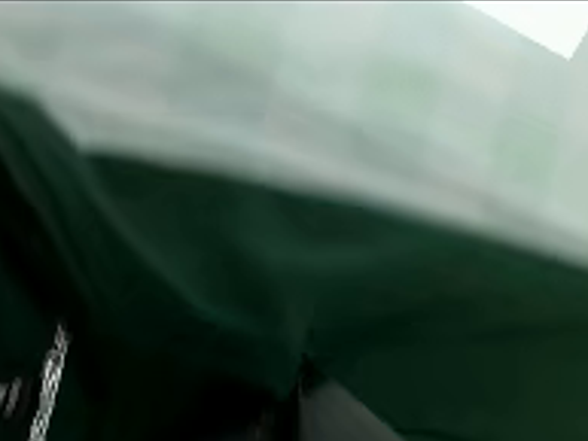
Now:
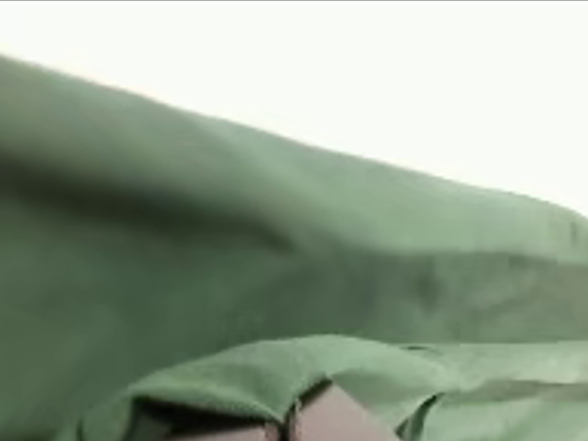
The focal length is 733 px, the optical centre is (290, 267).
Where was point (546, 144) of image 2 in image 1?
out of view
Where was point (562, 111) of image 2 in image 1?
out of view
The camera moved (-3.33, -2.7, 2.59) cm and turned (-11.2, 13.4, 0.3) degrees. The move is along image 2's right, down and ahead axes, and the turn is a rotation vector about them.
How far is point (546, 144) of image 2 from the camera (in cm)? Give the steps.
In image 1: out of view, so can't triangulate
Depth by eye ~ 40.2 cm
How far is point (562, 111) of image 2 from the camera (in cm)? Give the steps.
In image 1: out of view, so can't triangulate
Depth by eye ~ 40.3 cm
